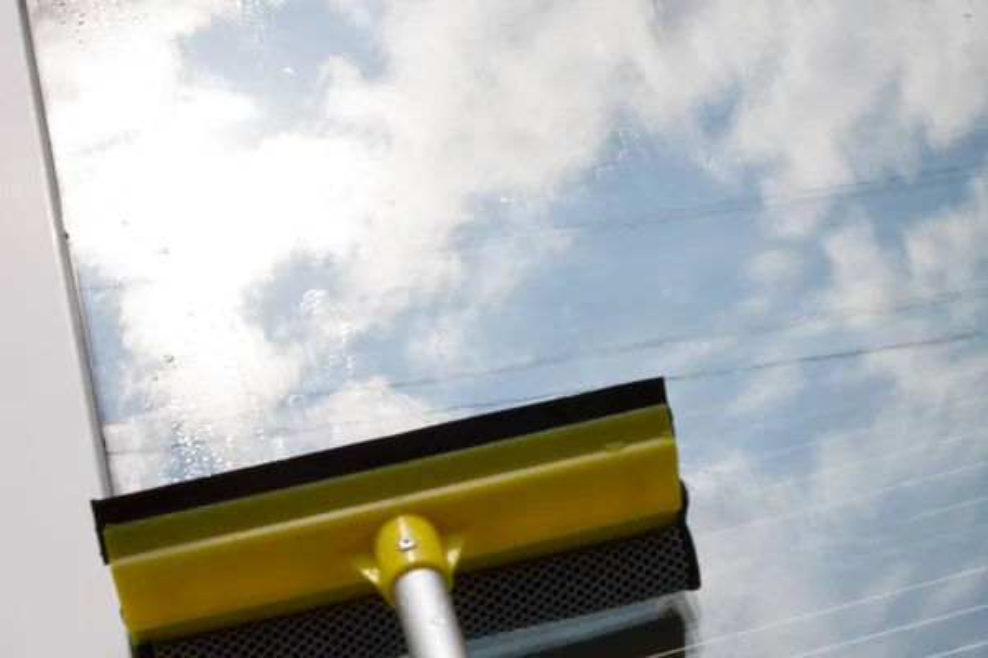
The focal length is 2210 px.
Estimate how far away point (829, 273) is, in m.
1.024
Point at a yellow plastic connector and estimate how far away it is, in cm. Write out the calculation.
Pixel: (409, 553)
Endpoints: (358, 566), (461, 538)
Span in the image = √((461 − 358)² + (566 − 538)²) = 107 px
Actual span ≈ 4.0 cm
Distance from the camera = focal length × actual span / span in the image = 2210 × 4.0 / 107 = 82.6 cm
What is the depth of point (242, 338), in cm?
99.3
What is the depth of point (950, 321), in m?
1.011
